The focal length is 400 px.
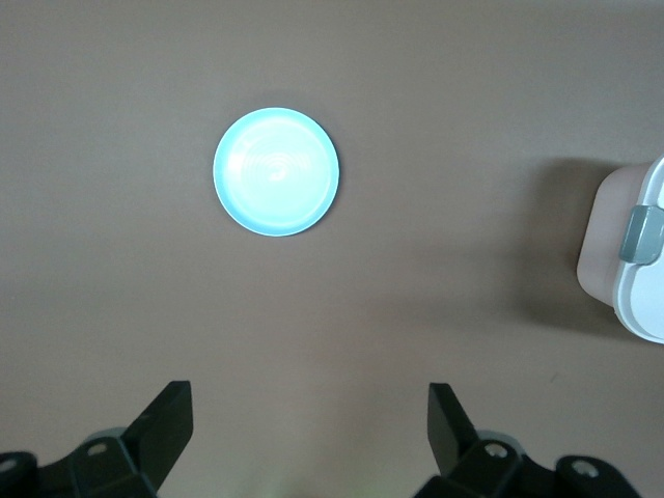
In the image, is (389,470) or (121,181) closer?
(121,181)

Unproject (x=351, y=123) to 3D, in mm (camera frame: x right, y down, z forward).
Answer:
(23, -190, 590)

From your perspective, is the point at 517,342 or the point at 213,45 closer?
the point at 213,45

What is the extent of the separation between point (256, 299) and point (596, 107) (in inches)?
22.64

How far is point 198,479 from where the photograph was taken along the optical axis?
2.250ft

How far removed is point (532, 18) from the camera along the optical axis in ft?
1.83

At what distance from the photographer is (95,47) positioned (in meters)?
0.59

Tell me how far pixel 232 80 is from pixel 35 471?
0.58 metres

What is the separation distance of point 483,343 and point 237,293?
1.301 ft

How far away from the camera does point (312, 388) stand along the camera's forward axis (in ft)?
2.14

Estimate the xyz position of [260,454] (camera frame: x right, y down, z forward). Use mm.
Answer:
(-125, 340, 674)

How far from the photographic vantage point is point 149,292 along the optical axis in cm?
64.0

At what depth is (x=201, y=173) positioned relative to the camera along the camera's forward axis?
1.999 ft

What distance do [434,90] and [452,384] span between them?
1.480ft

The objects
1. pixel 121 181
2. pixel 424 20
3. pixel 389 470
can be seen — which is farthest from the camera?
pixel 389 470

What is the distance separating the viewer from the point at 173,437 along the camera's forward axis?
0.13 metres

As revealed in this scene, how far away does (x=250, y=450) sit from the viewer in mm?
673

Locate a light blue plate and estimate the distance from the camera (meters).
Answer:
[276, 171], 0.597 meters
